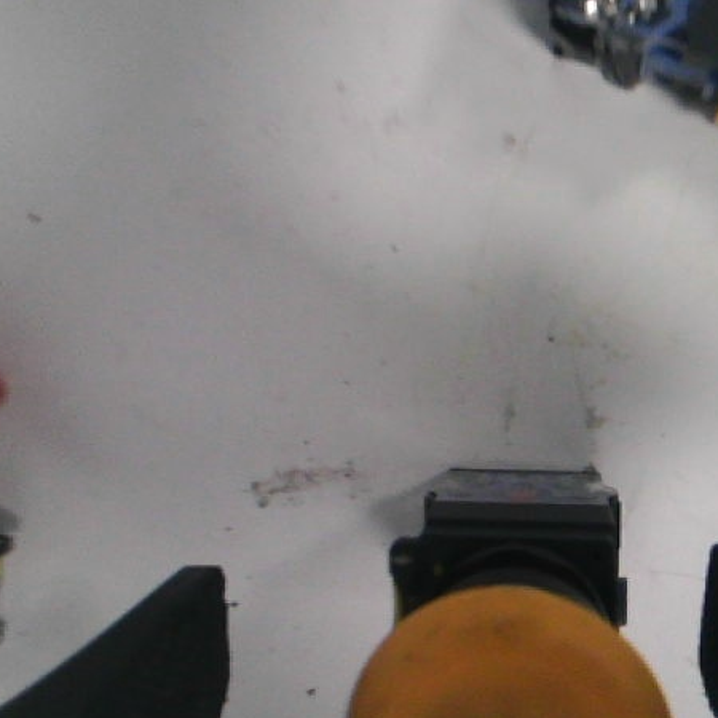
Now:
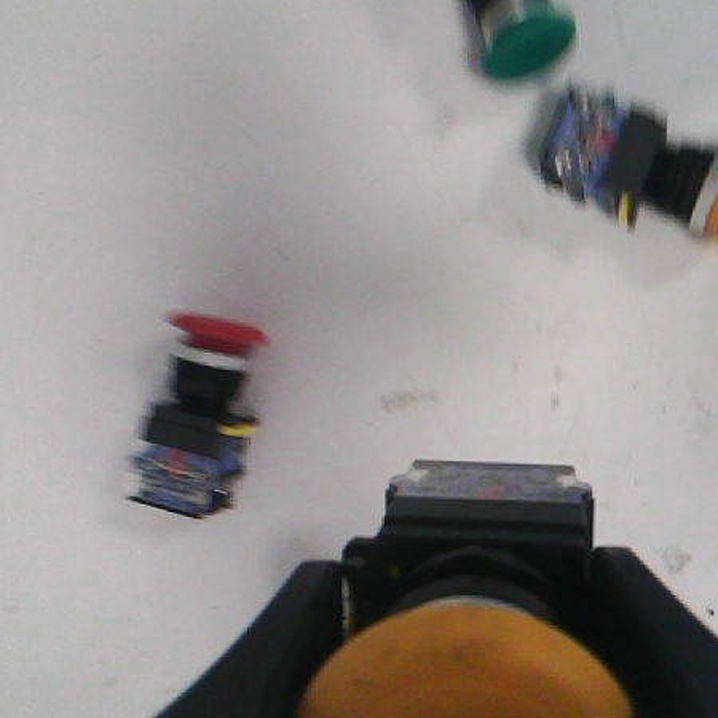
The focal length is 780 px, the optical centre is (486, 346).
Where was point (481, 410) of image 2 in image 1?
hidden
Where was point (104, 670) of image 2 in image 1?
out of view
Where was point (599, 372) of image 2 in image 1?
[668, 415]
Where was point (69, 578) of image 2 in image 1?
out of view
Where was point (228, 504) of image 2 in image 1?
out of view
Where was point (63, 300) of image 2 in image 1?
out of view
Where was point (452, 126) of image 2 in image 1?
out of view
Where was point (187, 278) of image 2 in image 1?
out of view
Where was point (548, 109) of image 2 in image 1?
out of view
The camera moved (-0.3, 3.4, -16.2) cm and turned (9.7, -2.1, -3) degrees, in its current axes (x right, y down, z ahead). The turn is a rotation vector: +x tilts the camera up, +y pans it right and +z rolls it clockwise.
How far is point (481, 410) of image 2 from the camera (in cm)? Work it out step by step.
Same point in image 1: hidden, so can't triangulate
Depth ≈ 32.6 cm
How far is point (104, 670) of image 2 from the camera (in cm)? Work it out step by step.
Same point in image 1: out of view, so can't triangulate
Depth ≈ 33.5 cm
